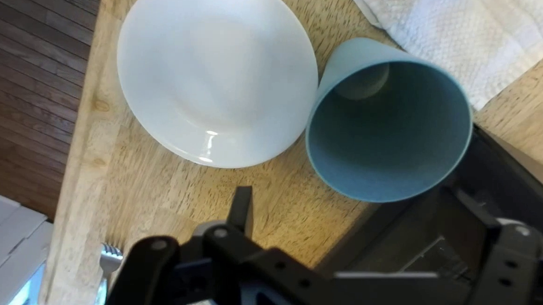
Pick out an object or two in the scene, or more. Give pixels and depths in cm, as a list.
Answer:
- cup [388,131]: 26.1 cm

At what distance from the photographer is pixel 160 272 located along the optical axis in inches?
3.77

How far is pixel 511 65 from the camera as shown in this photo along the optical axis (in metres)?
0.282

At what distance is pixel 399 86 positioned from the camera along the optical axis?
0.275m

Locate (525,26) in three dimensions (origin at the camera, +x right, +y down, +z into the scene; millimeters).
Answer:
(200, -100, 266)

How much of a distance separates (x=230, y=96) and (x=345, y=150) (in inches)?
5.08

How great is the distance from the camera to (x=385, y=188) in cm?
21.1

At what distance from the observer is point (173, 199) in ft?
1.289

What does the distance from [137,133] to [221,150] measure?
89mm

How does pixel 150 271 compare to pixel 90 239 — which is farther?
pixel 90 239

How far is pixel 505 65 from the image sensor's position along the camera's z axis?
0.924 ft

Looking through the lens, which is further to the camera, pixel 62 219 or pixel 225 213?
pixel 62 219

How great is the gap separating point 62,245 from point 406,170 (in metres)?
0.436

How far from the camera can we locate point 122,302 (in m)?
0.085

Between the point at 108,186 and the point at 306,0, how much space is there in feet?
0.954

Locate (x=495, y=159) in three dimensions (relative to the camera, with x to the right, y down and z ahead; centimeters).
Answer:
(16.7, 0.5, 25.1)

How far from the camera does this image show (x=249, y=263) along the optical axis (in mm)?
91

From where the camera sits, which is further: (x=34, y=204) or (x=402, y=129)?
(x=34, y=204)
